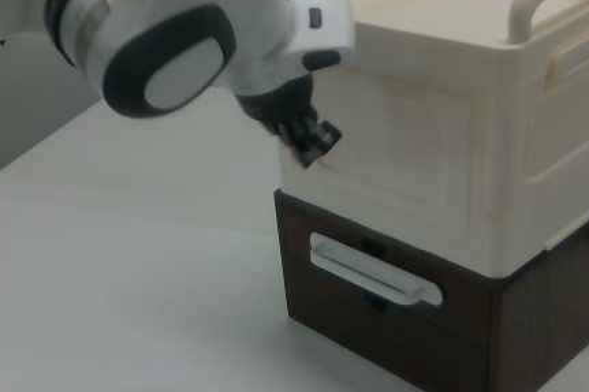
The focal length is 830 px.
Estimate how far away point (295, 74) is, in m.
0.72
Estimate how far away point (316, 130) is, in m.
0.80
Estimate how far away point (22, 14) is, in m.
0.67
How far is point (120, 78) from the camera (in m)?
0.62
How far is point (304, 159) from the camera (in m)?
0.89
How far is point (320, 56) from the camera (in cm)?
70.3
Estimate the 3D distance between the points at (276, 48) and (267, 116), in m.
0.09
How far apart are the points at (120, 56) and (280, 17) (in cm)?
14.6
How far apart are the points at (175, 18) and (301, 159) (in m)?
0.31
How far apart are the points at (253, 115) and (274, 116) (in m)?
0.02
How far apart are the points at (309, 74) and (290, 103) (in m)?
0.03
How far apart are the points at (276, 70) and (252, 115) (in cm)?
8.1
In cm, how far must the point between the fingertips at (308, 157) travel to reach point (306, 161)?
1.4
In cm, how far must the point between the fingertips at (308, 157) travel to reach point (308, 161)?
1.6
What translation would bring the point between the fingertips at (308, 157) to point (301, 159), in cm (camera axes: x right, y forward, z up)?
-0.9, -2.0, -0.4
